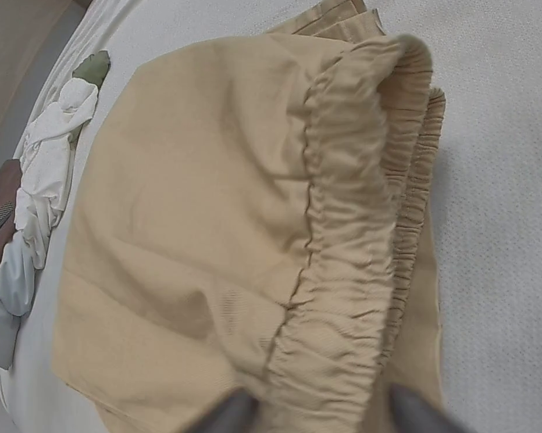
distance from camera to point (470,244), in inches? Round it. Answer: 4 inches
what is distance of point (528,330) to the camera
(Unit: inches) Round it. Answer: 3 inches
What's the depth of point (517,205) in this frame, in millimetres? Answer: 89 millimetres
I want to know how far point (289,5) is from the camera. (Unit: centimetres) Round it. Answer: 21 centimetres
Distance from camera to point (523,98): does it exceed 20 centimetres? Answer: no
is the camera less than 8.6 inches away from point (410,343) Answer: yes
